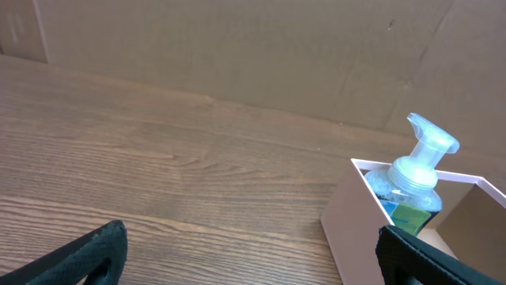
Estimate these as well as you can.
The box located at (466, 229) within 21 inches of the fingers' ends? yes
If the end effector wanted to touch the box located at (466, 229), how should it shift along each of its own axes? right: 10.8 inches, down: 6.8 inches and forward: 6.9 inches
